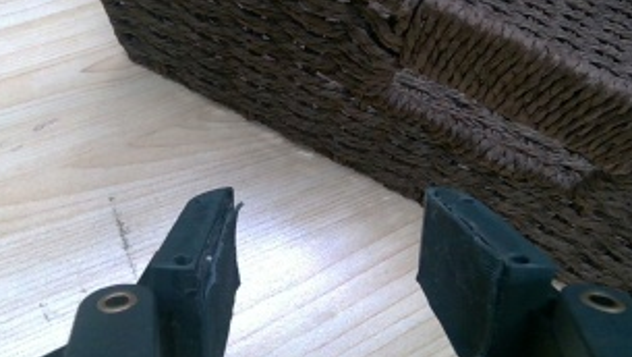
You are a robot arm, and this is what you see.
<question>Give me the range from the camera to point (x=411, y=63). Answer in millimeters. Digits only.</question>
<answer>170</answer>
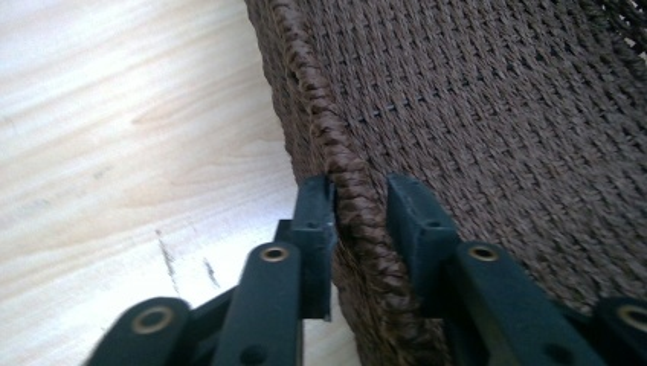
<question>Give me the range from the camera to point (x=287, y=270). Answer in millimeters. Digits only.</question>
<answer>67</answer>
